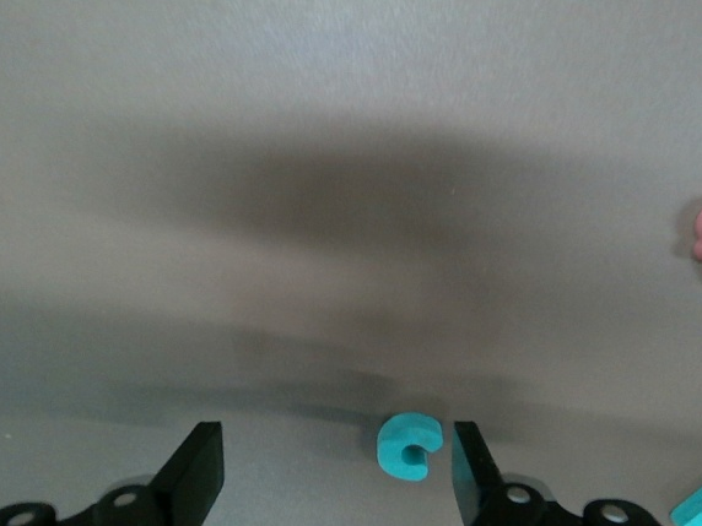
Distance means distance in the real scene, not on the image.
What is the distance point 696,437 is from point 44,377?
0.24m

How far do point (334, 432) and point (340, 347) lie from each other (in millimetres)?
36

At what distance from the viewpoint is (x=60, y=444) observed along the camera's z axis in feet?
0.58

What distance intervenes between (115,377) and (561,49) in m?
0.17

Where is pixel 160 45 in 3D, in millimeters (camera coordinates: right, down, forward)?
(-52, -59, 130)

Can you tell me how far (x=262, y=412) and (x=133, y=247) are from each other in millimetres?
72

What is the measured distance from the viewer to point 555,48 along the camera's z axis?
12.8 cm

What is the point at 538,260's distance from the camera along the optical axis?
150mm

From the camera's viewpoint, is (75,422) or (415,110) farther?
(75,422)

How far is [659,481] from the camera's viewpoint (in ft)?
0.59

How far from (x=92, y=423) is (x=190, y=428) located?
0.116 ft

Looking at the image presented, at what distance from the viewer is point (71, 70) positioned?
13.2 cm

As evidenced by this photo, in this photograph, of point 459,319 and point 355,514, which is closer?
point 459,319

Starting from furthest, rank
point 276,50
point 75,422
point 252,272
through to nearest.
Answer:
1. point 75,422
2. point 252,272
3. point 276,50

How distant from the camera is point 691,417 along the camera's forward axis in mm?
171

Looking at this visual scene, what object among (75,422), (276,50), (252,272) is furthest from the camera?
(75,422)

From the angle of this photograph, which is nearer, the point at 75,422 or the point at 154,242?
the point at 154,242

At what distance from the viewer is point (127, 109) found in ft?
0.45

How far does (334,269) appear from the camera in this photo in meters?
0.15

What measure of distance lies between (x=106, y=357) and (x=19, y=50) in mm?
96

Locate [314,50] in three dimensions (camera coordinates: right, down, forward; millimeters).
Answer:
(-10, -58, 129)

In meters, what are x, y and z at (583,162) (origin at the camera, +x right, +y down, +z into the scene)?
(0.069, -0.030, 0.138)

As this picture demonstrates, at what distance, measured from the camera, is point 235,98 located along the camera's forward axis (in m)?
0.13
